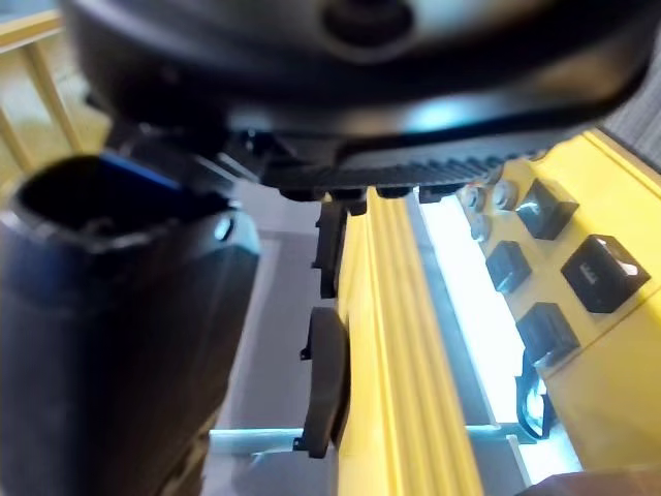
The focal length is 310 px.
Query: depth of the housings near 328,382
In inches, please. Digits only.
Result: 12.0
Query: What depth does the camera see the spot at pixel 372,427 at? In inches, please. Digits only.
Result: 7.3
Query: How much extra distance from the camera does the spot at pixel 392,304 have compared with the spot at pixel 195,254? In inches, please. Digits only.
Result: 5.6
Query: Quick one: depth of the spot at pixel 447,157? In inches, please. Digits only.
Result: 2.4
